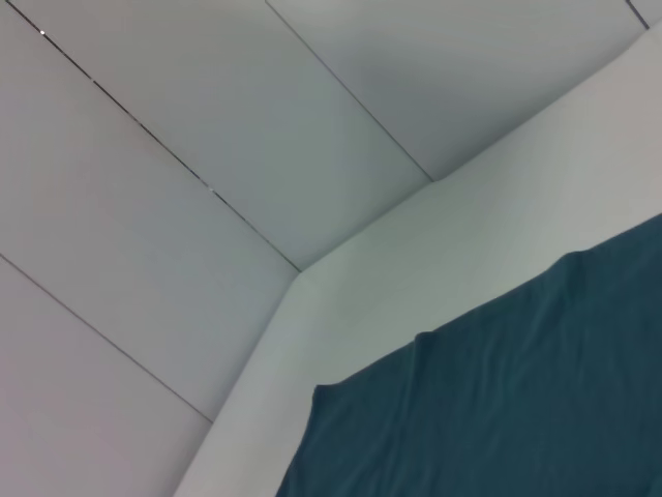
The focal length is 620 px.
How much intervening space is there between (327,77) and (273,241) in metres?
0.413

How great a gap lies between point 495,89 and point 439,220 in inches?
8.59

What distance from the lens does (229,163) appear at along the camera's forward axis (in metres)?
1.223

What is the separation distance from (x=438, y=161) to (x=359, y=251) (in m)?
0.214

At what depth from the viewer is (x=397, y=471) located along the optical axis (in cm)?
56.3

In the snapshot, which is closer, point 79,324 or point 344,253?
point 79,324

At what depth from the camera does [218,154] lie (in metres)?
1.217

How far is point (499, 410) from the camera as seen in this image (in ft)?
1.686

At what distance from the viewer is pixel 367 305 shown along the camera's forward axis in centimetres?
91.2

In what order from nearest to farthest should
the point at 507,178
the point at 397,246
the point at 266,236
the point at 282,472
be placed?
1. the point at 282,472
2. the point at 507,178
3. the point at 397,246
4. the point at 266,236

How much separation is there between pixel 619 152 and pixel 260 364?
2.290 feet

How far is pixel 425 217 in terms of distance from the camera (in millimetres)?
998

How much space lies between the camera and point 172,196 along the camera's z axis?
121.8 cm

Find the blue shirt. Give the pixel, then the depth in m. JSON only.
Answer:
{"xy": [517, 415], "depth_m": 0.492}

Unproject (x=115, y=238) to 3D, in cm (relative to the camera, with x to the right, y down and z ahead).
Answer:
(-38.9, -2.4, 110.9)

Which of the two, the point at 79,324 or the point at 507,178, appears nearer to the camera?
the point at 507,178

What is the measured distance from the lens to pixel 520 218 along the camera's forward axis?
2.418 ft

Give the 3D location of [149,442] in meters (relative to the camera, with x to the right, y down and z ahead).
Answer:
(-0.301, 0.306, 1.016)
